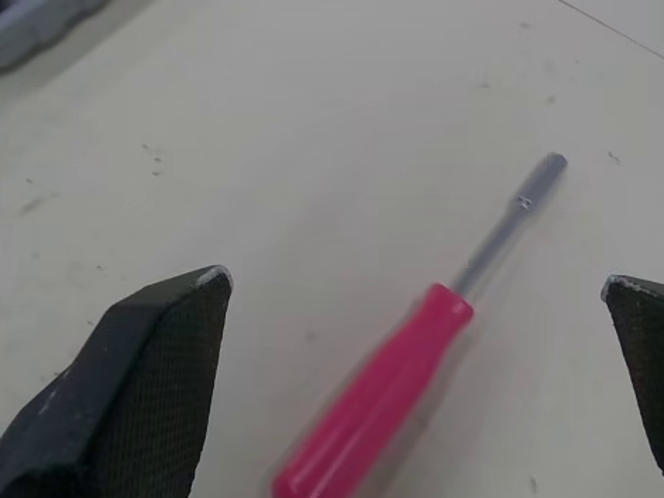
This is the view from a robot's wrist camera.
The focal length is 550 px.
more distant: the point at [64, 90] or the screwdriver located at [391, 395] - The point at [64, 90]
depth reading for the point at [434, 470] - 17.3 centimetres
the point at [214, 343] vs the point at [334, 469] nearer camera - The point at [214, 343]
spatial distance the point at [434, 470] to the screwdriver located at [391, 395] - 2.9 centimetres
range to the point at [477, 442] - 17.7 centimetres
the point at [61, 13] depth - 22.7 centimetres
